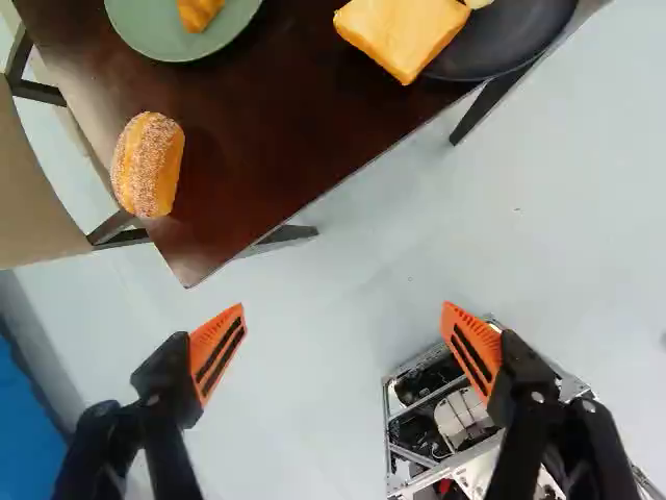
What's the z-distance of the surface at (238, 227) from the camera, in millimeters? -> 354 millimeters.
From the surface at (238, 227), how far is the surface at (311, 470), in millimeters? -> About 1433 millimeters apart.
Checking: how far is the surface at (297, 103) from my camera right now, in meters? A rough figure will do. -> 0.32 meters or so.
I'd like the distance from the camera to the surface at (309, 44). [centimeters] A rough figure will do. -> Close to 31 centimeters.
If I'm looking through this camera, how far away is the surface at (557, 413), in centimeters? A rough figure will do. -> Depth: 10 centimeters.
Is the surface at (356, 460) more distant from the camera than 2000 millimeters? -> No
